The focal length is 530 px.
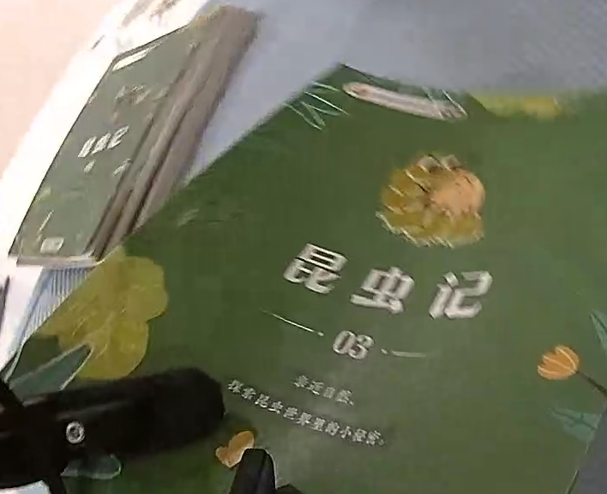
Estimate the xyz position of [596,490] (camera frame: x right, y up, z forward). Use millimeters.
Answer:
(84, -68, 123)

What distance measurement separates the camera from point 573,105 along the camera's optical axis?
175 mm

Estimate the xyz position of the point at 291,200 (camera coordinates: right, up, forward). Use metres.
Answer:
(-0.004, 0.017, 0.192)

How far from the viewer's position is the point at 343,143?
0.208 meters

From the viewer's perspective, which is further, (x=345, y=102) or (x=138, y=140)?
(x=138, y=140)

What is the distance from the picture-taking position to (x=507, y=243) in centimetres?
14.3

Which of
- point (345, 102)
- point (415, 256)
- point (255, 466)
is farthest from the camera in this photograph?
point (345, 102)

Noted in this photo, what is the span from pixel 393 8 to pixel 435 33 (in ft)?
0.166

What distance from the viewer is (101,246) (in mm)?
324

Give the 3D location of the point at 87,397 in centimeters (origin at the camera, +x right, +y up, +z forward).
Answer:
(-5.8, -3.8, 12.8)

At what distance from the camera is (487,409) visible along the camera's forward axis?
109mm

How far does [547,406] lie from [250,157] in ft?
0.513

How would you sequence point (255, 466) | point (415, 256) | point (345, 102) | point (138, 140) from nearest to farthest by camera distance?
1. point (255, 466)
2. point (415, 256)
3. point (345, 102)
4. point (138, 140)

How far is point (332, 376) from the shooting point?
133mm

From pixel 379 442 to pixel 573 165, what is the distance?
4.24 inches

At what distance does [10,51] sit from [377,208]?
1.607 meters

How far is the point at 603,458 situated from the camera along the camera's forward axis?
0.127 m

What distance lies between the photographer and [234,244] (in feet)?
0.603

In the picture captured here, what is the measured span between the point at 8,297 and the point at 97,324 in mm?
363

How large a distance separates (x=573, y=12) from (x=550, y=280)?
0.588ft

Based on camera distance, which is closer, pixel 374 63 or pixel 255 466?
pixel 255 466

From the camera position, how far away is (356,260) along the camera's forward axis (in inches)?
6.36

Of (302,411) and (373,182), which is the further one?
(373,182)
